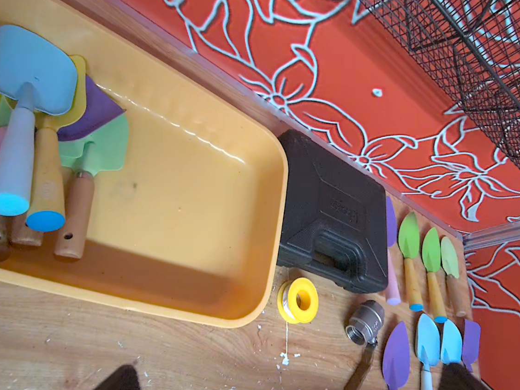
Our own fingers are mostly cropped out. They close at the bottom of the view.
move to the shovel seen at (31,71) in tool frame: 0.255 m left, 0.059 m up and 0.269 m forward
